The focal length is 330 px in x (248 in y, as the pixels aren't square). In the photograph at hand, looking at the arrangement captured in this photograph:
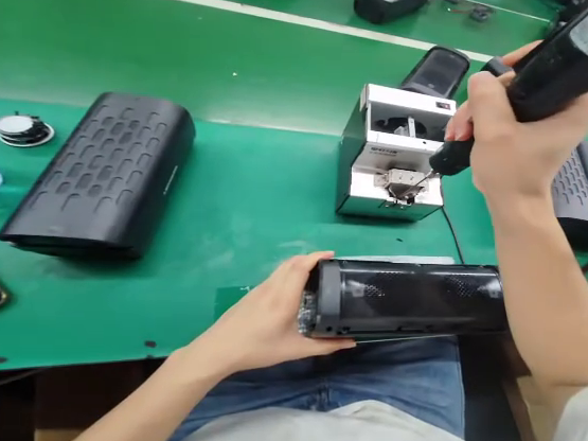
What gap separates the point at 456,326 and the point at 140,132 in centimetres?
42.3

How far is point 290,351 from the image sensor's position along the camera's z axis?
13.20 inches

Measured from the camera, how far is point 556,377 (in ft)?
0.92

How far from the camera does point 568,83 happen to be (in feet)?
0.46

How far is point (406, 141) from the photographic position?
34.4 centimetres

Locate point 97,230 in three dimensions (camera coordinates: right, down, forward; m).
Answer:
(-0.166, 0.010, 0.341)

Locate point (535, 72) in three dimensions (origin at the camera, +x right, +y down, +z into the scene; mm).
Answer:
(128, -105, 147)

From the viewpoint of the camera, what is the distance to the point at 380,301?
0.32 metres

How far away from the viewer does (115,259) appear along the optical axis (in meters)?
0.41

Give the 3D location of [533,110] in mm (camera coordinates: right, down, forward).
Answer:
(141, -86, 165)

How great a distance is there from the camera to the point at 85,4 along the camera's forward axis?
2.049ft

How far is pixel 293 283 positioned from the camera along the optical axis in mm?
342

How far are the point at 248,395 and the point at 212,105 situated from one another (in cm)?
56.7

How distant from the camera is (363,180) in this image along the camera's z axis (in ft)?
1.32
